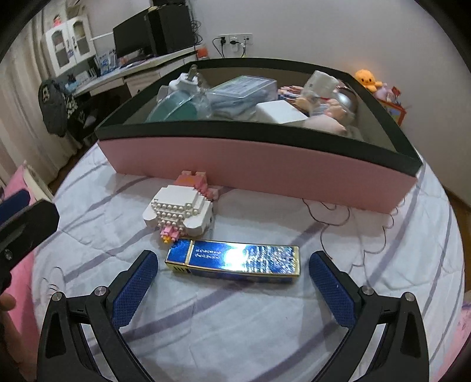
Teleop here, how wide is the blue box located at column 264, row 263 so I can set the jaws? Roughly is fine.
22 mm
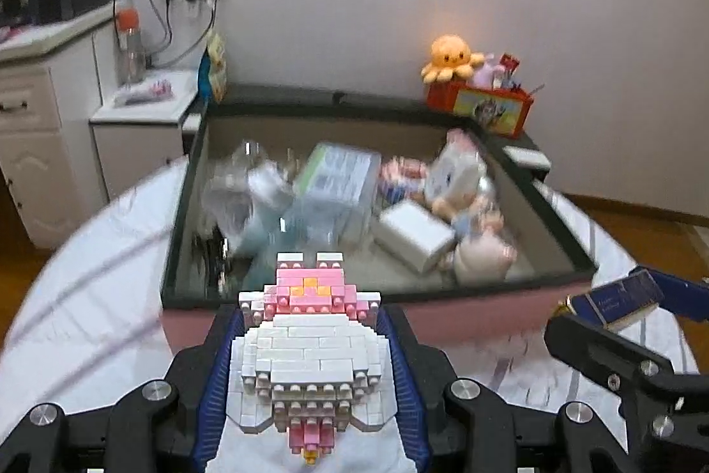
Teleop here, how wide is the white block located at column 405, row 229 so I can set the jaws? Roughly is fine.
55 mm
